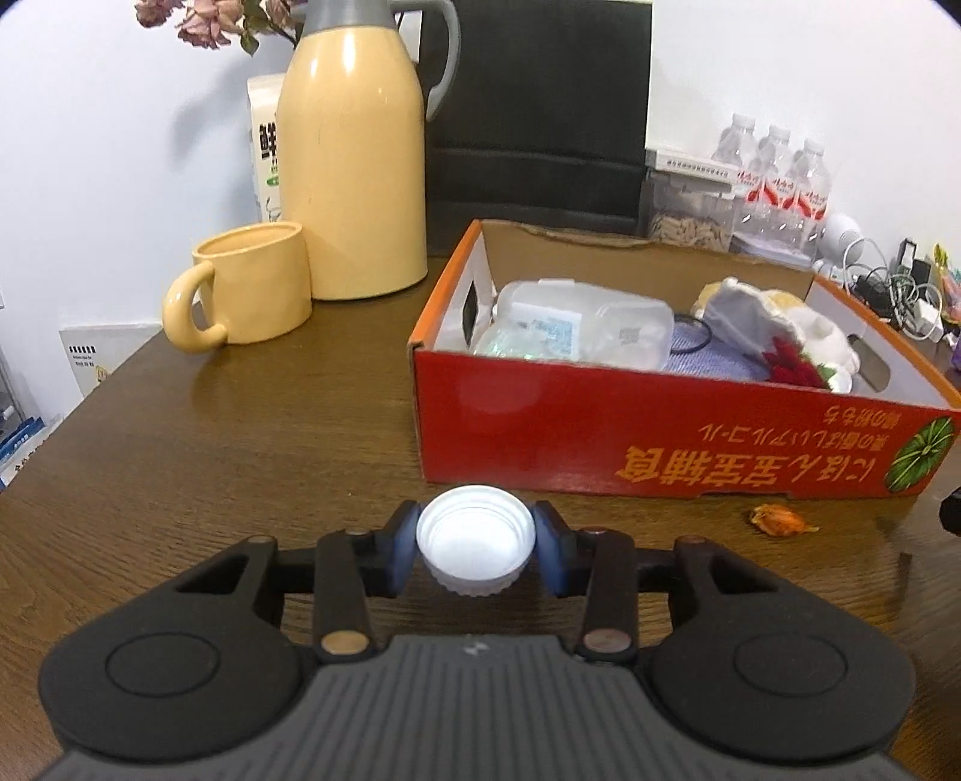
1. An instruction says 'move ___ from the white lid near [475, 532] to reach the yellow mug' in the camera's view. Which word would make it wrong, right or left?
right
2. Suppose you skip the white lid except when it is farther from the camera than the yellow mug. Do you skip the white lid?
yes
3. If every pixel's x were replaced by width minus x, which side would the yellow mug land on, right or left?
right
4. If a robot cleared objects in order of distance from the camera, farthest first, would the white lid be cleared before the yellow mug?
no
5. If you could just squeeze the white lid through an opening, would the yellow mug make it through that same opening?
no
